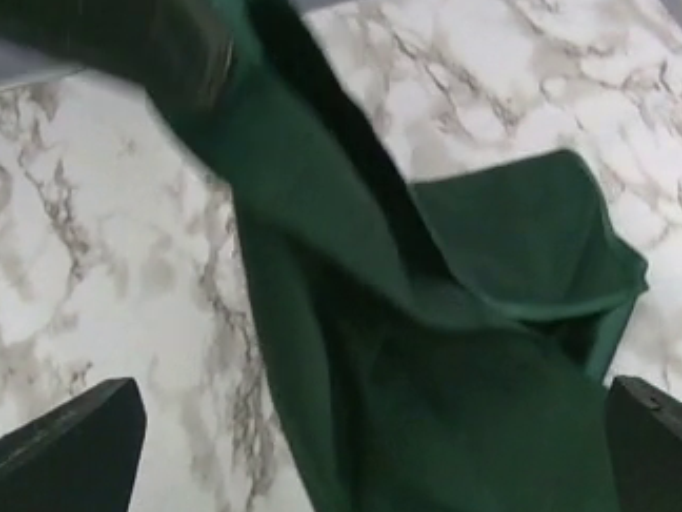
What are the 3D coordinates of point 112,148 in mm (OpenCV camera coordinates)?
(-159, -75, 597)

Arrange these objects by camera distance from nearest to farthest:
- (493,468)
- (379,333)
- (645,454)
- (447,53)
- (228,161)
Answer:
1. (645,454)
2. (228,161)
3. (493,468)
4. (379,333)
5. (447,53)

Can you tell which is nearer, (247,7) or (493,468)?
(247,7)

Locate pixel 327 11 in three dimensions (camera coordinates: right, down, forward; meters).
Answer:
(-0.010, -0.193, 0.665)

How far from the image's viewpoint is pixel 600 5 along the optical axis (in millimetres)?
651

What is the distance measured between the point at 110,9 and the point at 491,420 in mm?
363

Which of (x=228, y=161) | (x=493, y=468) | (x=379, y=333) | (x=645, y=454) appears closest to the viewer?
(x=645, y=454)

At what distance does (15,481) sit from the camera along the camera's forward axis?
10.5 cm

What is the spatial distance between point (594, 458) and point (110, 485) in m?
0.36

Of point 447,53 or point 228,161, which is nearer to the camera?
point 228,161

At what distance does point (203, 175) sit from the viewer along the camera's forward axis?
57.8cm

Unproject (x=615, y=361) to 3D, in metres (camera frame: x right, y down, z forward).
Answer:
(0.164, 0.063, 0.481)

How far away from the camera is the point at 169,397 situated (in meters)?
0.49

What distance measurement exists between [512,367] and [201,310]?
194 millimetres

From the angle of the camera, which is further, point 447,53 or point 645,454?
point 447,53

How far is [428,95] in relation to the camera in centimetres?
60.7

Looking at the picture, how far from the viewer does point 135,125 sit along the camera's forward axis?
608 mm

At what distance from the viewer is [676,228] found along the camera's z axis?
53.1 cm

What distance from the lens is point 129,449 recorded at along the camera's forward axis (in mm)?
148

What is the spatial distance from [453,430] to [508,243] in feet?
0.44

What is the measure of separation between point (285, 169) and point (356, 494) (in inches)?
12.23

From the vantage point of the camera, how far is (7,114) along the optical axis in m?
0.62
